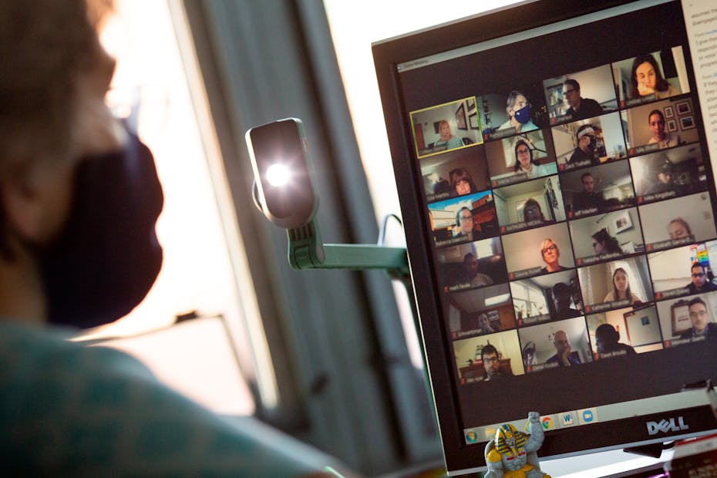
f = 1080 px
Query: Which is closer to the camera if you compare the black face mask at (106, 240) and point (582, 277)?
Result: the black face mask at (106, 240)
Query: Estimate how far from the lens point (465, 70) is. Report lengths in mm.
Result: about 941 mm
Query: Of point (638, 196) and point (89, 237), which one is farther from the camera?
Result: point (638, 196)
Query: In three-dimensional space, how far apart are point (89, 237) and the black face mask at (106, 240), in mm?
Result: about 20 mm
